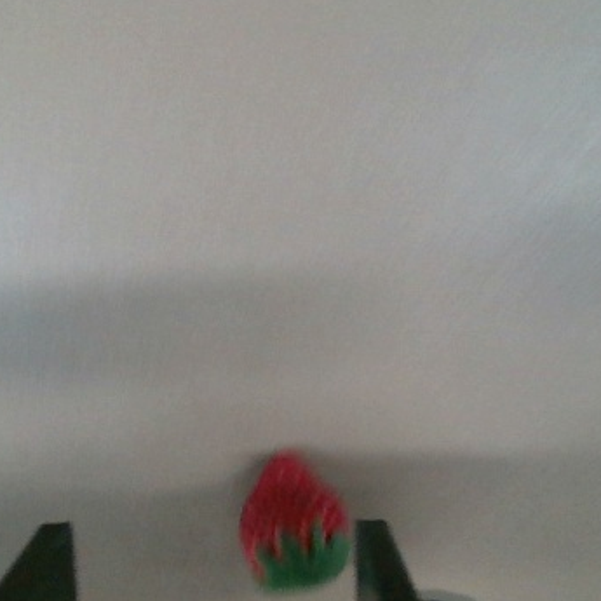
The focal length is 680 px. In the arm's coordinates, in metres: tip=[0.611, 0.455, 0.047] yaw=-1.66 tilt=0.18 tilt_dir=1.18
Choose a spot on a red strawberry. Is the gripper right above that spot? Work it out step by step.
Red strawberry: pixel (295, 528)
Where the gripper would land: (244, 489)
Error right in the image ≈ 0.017 m
Error up in the image ≈ -0.003 m
Image right, in the arm's axes = (cos(yaw), sin(yaw)) = (cos(-1.66), sin(-1.66)) = (-0.089, -0.996)
Image up, in the arm's axes = (-sin(yaw), cos(yaw)) = (0.996, -0.089)
Move = error right · image right + error up · image up = 0.017 · (-0.089, -0.996) + (-0.003) · (0.996, -0.089) = (-0.005, -0.017) m
Target = tip + move = (0.611, 0.455) + (-0.005, -0.017) = (0.606, 0.438) m
Length of the move = √((-0.005)² + (-0.017)²) = 0.018 m
Lined up (within 0.02 m)? 0.018 < 0.02, so yes
